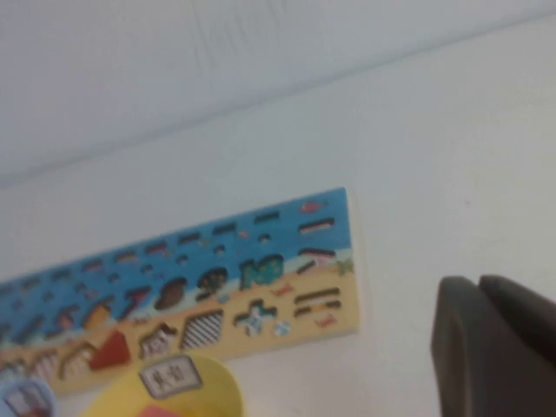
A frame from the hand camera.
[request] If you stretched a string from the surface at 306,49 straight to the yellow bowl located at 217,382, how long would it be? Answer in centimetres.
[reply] 51.2 cm
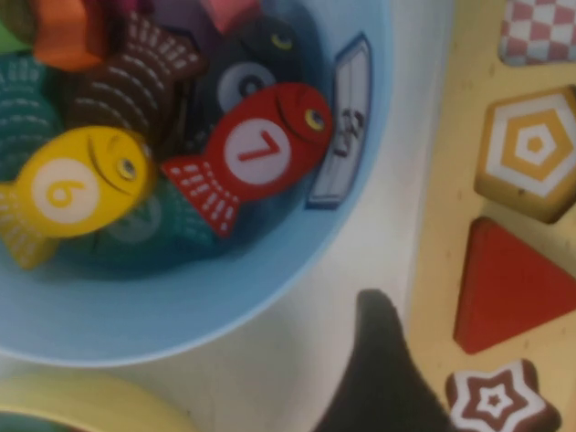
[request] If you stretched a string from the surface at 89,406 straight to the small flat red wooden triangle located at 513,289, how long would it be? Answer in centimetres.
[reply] 11.3 cm
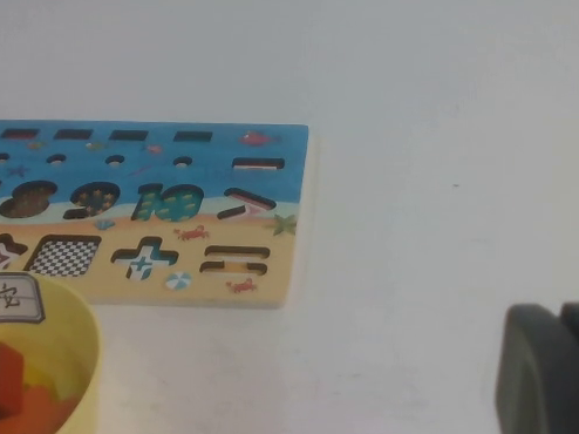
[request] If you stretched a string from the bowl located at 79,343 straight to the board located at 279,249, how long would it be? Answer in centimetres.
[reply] 12.7 cm
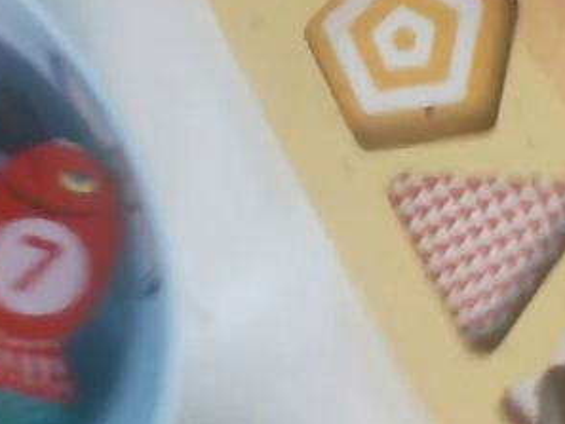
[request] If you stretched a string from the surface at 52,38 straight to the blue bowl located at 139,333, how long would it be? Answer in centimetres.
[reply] 5.2 cm
